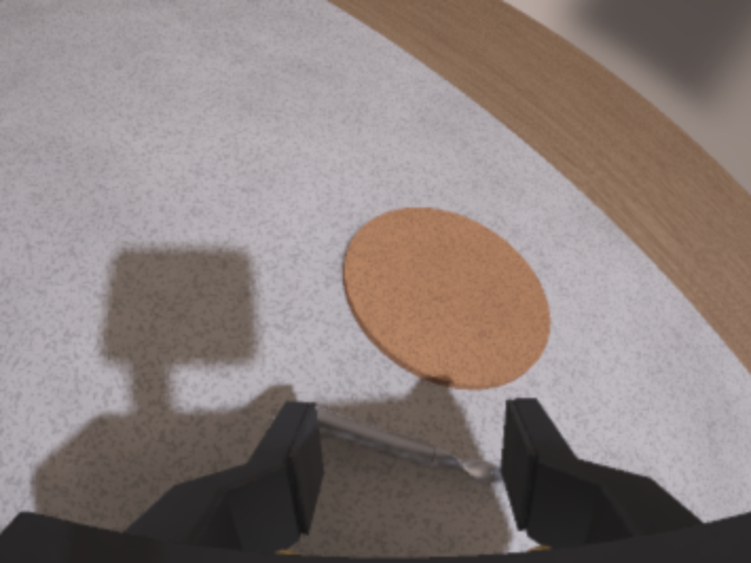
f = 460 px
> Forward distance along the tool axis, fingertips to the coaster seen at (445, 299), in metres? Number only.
0.069
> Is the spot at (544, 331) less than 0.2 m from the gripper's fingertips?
yep
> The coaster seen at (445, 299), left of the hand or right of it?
right
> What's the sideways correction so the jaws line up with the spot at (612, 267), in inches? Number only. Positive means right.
4.4
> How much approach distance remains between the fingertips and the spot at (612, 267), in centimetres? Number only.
13.1
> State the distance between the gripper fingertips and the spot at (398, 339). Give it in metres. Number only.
0.049
